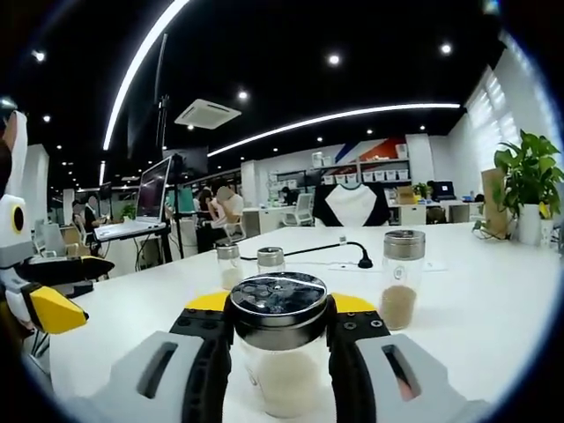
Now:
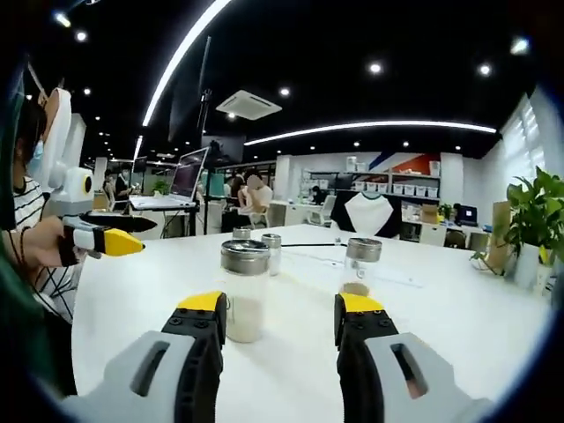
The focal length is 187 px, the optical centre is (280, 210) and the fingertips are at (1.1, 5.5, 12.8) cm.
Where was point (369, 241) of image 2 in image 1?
[407, 234]
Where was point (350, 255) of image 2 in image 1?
[391, 255]
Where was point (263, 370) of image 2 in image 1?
out of view
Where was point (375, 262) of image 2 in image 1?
[422, 257]
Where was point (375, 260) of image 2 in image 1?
[421, 256]
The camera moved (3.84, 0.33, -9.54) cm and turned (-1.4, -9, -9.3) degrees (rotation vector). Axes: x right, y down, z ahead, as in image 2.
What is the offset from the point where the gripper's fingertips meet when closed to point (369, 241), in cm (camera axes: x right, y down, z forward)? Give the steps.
Same point in image 1: (407, 234)
Lens distortion: too large to triangulate
Depth by eye ~ 25.0 cm
Right of the camera ~ 13.1 cm
Down from the camera ~ 4.6 cm
Offset = (right, down, depth) - fingertips = (13.1, 4.6, 25.0) - (1.1, 5.5, 12.8) = (12.0, -0.9, 12.2) cm
Between the fingers? no
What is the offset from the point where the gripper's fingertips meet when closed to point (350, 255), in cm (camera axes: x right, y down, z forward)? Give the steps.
Same point in image 1: (391, 255)
Lens distortion: too large to triangulate
Depth by eye ~ 25.2 cm
Right of the camera ~ 10.1 cm
Down from the camera ~ 6.4 cm
Offset = (right, down, depth) - fingertips = (10.1, 6.4, 25.2) - (1.1, 5.5, 12.8) = (9.0, 0.9, 12.4) cm
Between the fingers? no
